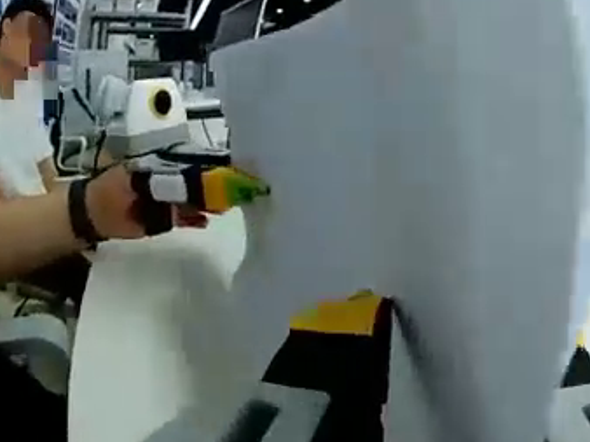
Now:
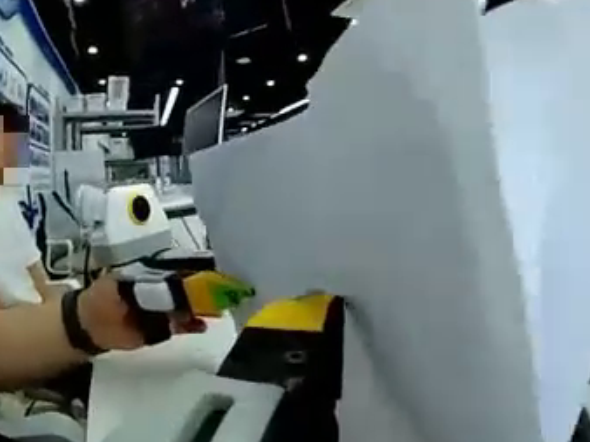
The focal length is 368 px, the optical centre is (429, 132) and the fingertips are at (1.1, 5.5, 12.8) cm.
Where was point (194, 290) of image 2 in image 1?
[210, 185]
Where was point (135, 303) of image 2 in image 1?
[147, 193]
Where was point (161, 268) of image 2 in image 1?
[176, 161]
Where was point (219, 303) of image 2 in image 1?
[231, 198]
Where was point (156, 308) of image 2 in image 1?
[169, 199]
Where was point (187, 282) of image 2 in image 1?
[205, 176]
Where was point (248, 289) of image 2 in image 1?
[263, 186]
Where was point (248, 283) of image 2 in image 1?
[263, 181]
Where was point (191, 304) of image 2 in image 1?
[204, 199]
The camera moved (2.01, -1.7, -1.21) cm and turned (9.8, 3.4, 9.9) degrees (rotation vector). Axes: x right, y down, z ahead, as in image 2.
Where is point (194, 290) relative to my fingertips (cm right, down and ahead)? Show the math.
Match in image 1: (210, 185)
Lens distortion: too large to triangulate
Depth ≈ 19.8 cm
Right of the camera ≈ -16.2 cm
Down from the camera ≈ 10.9 cm
From the fingertips = (right, down, depth) − fingertips = (-16.2, 10.9, 19.8) − (1.1, 5.5, 12.8) = (-17.3, 5.4, 7.0) cm
Between the fingers? no
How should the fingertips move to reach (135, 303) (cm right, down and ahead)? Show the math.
Match in image 1: (147, 193)
Lens distortion: too large to triangulate
Depth ≈ 19.2 cm
Right of the camera ≈ -22.8 cm
Down from the camera ≈ 13.2 cm
From the fingertips = (right, down, depth) − fingertips = (-22.8, 13.2, 19.2) − (1.1, 5.5, 12.8) = (-23.9, 7.7, 6.4) cm
Between the fingers? no
